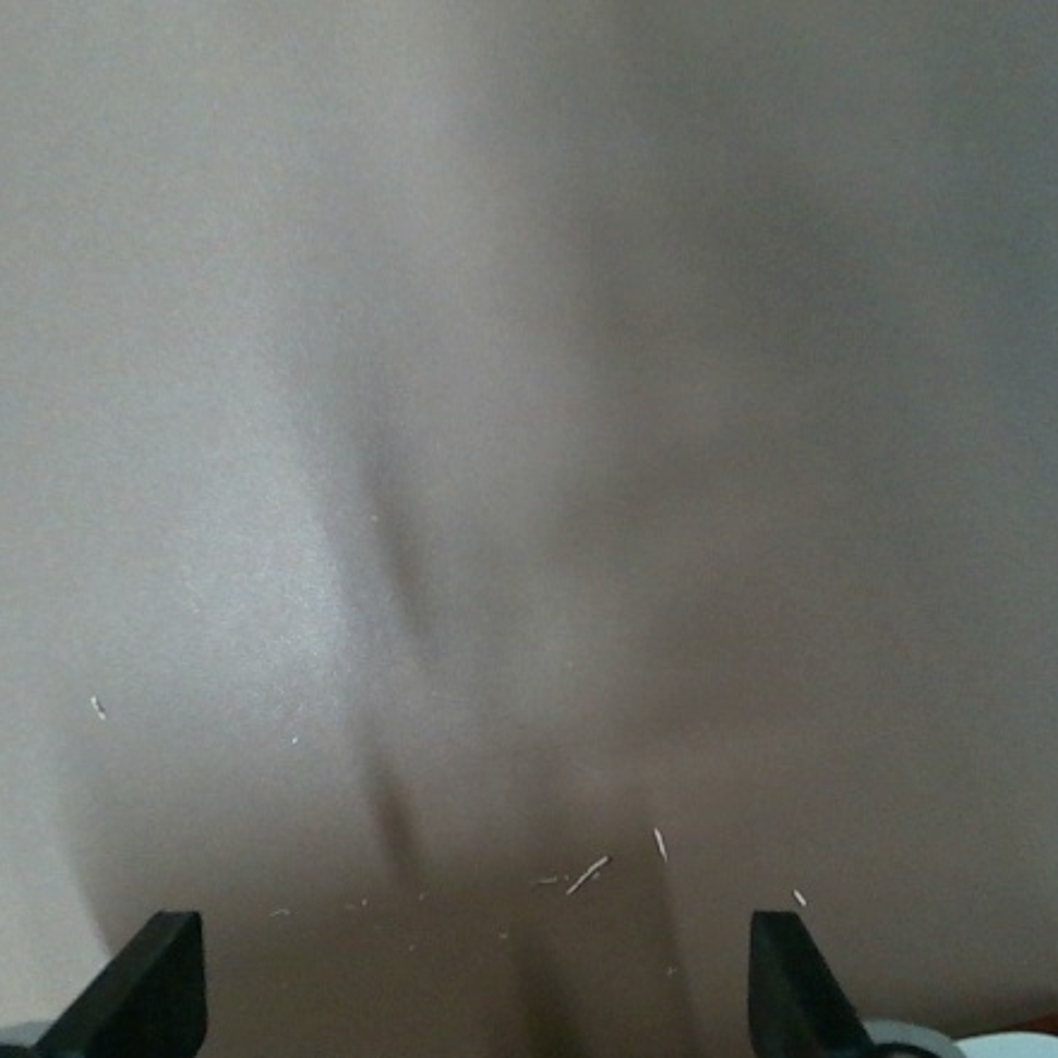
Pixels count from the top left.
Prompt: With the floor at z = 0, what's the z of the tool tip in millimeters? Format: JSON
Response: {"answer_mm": 108}

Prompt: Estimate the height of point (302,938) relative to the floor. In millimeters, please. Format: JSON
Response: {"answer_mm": 0}

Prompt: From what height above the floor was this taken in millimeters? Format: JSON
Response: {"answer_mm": 256}

